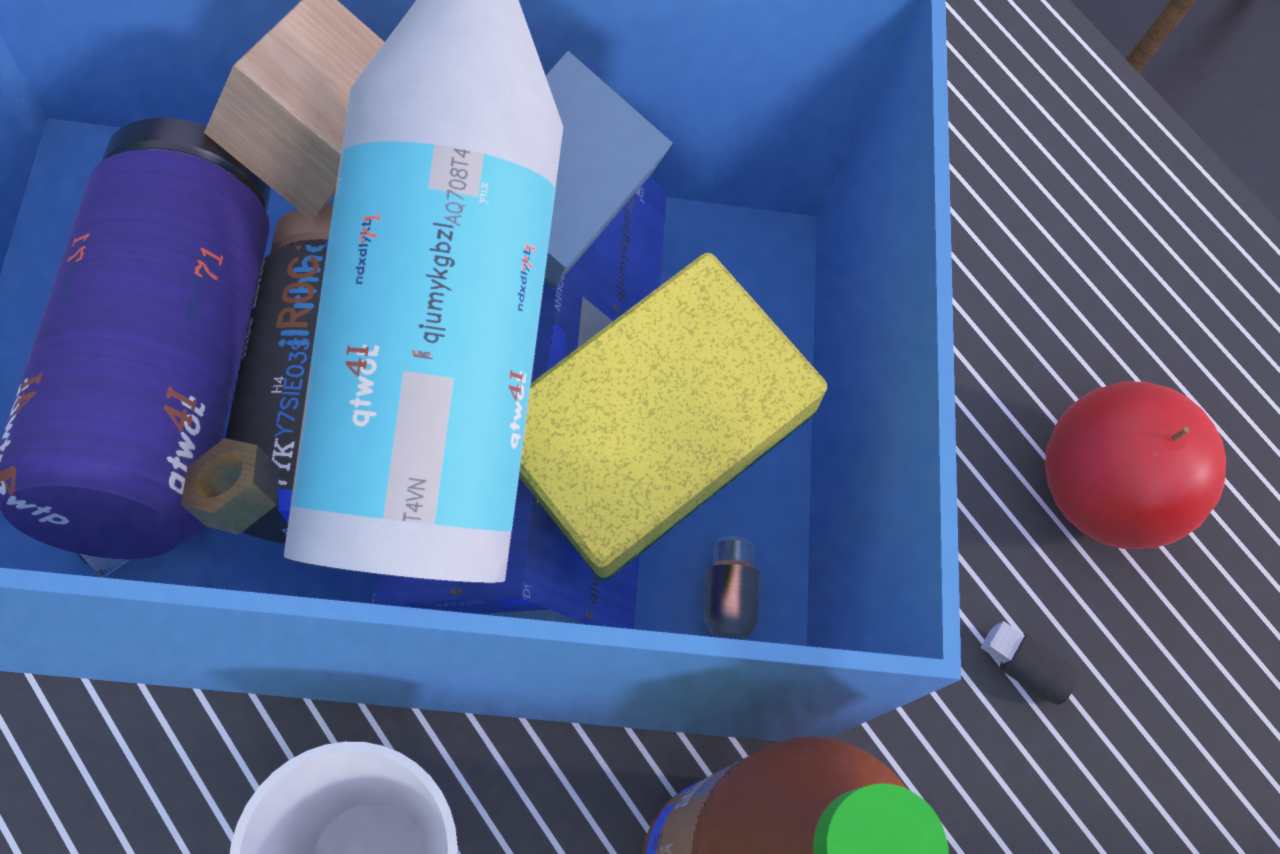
the sponge at pixel (x=661, y=414)–the surface at (x=315, y=392) distance (centimeters):
11.9
estimated 3D distance, the plug at pixel (x=732, y=590) to the jar at pixel (x=136, y=345) (centimeters):
24.9
depth of the sponge at pixel (x=661, y=414) (centimeters):
41.4
